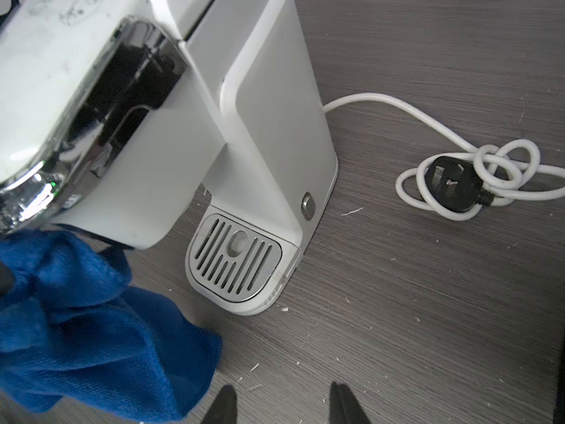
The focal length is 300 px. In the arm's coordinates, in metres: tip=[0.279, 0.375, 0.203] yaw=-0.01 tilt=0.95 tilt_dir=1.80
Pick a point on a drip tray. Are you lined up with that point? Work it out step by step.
Drip tray: pixel (234, 260)
Where the gripper would land if lowered vertically: (359, 388)
Gap right in the image ≈ -0.111 m
Gap up in the image ≈ 0.107 m
Image right, in the arm's axes = (cos(yaw), sin(yaw)) = (cos(-0.01), sin(-0.01)) = (1.000, -0.010)
Image up, in the arm's axes = (-sin(yaw), cos(yaw)) = (0.010, 1.000)
Move = gap right × image right + gap up × image up = -0.111 × (1.000, -0.010) + 0.107 × (0.010, 1.000) = (-0.110, 0.108) m
Target = tip + move = (0.279, 0.375) + (-0.110, 0.108) = (0.169, 0.483) m
Distance to move = √((-0.110)² + 0.108²) = 0.154 m
Lined up (within 0.02 m)? 0.154 ≥ 0.02, so no
